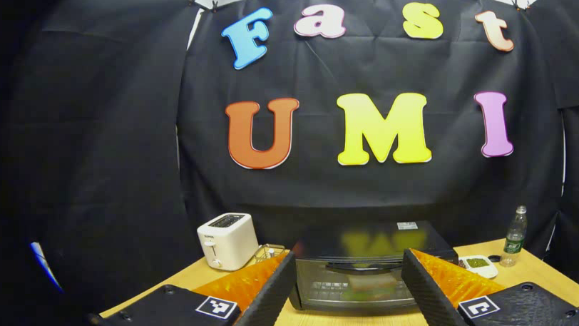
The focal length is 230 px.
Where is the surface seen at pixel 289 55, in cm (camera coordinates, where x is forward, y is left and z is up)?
(80.9, 2.6, 47.5)

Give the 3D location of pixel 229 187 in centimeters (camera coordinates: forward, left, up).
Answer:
(86.5, 23.6, -10.5)

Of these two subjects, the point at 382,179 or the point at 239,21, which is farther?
the point at 239,21

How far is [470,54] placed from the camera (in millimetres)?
571

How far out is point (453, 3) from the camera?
590 mm

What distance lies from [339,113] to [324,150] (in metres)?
0.151

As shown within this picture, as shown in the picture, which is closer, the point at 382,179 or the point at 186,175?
the point at 382,179

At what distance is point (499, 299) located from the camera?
0.045 m

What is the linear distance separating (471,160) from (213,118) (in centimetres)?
98.9

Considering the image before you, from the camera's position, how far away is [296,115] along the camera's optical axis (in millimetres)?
791

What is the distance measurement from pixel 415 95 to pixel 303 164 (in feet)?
1.565

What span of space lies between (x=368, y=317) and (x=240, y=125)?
79.9 centimetres

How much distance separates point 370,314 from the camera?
1.192 ft

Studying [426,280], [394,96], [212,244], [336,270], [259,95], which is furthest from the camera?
[259,95]

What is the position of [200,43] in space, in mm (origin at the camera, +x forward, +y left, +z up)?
(909, 482, 632)

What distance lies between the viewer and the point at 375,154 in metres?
0.703

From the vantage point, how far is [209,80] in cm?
89.1

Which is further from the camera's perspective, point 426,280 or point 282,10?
point 282,10

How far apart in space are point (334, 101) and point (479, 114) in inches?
20.91

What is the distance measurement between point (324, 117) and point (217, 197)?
1.792 feet

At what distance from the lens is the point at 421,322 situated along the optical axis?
290 millimetres

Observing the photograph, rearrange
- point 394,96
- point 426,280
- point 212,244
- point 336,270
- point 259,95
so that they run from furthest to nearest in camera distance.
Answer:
point 259,95
point 394,96
point 212,244
point 336,270
point 426,280

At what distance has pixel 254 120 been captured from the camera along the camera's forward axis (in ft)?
2.749
